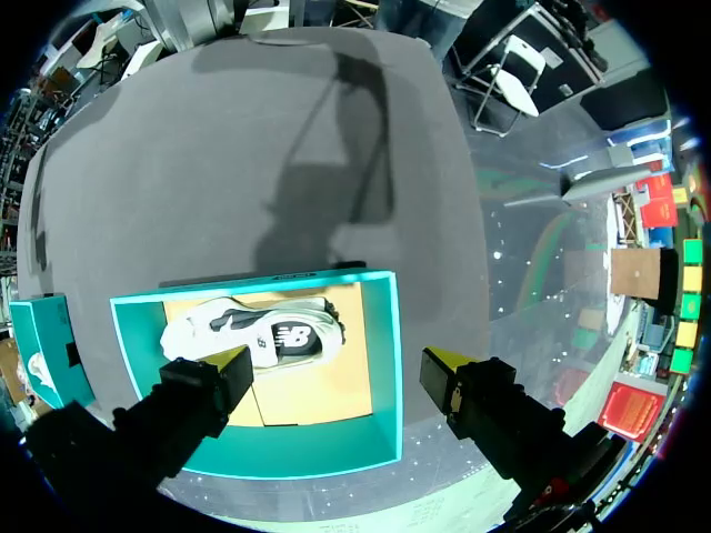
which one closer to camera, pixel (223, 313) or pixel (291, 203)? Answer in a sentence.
In this photo, of pixel (223, 313) and pixel (291, 203), the one closer to the camera is pixel (223, 313).
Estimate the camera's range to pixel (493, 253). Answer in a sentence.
The camera sees pixel (493, 253) at a depth of 1356 mm.
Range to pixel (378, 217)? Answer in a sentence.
Pixel (378, 217) sits 395 mm from the camera.
